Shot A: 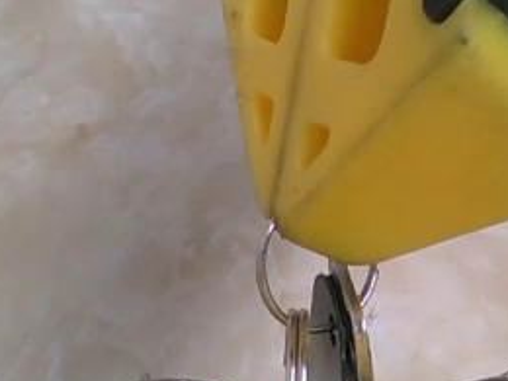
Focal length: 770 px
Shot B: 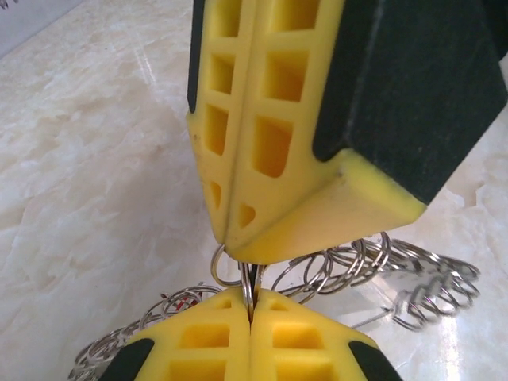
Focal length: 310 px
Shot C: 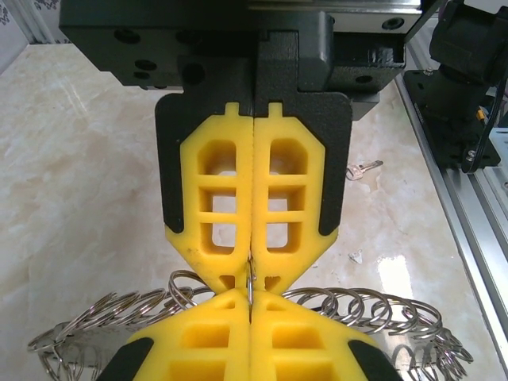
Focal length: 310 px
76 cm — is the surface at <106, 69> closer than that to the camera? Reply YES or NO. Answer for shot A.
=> YES
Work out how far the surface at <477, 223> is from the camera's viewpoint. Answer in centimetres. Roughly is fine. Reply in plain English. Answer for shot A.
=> Along the camera's viewing axis, the surface at <477, 223> is 9 cm out.
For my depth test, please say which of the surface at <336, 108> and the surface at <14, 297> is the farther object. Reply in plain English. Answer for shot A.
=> Between the surface at <14, 297> and the surface at <336, 108>, the one that lies farther from the camera is the surface at <14, 297>.
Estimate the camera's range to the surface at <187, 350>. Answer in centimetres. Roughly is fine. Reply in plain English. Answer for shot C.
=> In camera coordinates, the surface at <187, 350> has a depth of 6 cm.
